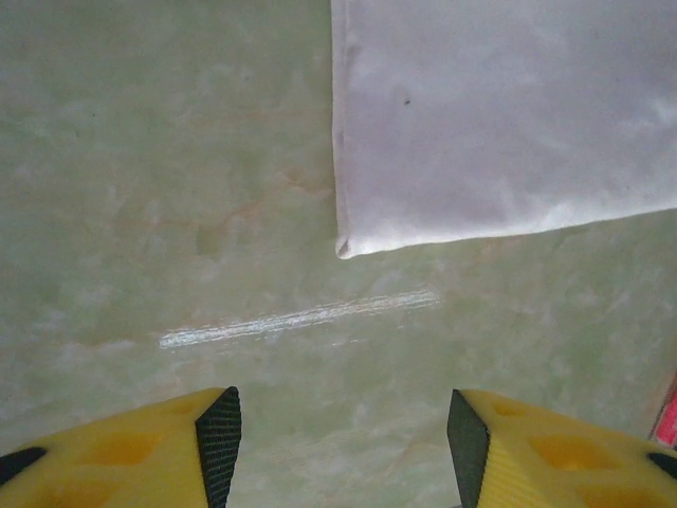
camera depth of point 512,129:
8.4 inches.
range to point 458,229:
8.6 inches.
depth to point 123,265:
8.1 inches.
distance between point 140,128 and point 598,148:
9.4 inches.
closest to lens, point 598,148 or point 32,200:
Point 32,200.
